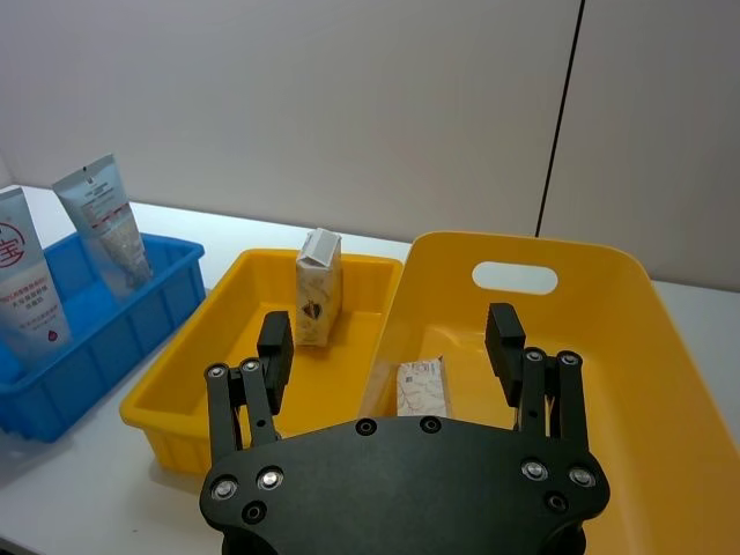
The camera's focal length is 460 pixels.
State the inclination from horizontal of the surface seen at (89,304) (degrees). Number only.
2

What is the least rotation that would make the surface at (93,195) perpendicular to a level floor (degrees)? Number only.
16

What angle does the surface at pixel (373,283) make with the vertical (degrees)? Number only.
1

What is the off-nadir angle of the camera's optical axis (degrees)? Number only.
57

